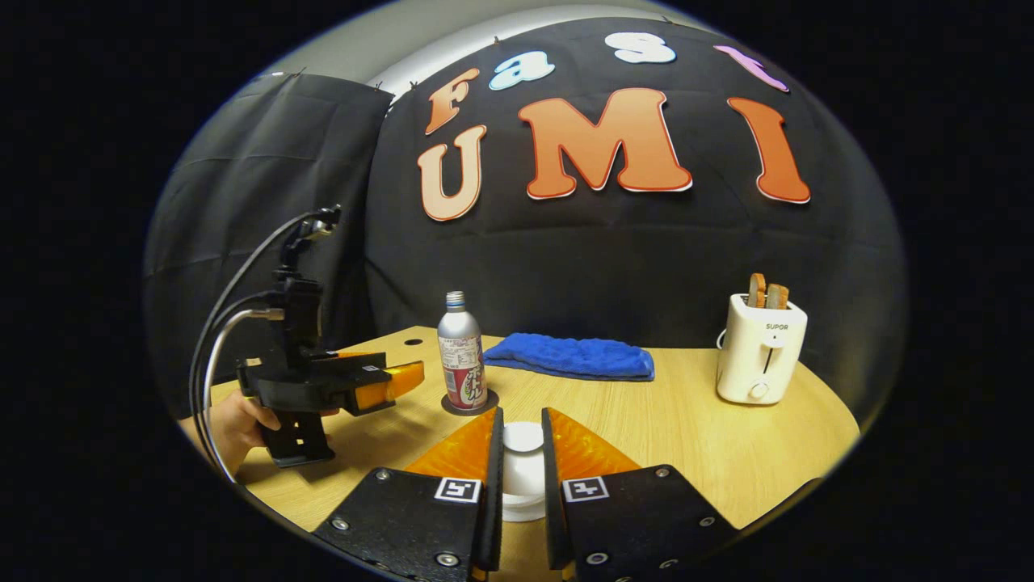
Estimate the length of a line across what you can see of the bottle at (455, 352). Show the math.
Real size ~ 5.9 cm
Endpoints: (440, 354), (481, 350)
Size in pixels = sqrt((481 - 440)**2 + (354 - 350)**2) = 41 px
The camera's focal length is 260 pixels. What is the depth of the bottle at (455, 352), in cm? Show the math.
Depth = focal length * real size / size in pixels = 260 * 5.9 / 41 = 37.4 cm
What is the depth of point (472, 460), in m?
0.088
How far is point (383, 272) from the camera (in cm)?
100.8
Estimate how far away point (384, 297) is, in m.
1.033
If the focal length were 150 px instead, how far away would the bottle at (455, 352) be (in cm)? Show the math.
Depth = focal length * real size / size in pixels = 150 * 5.9 / 41 = 21.6 cm
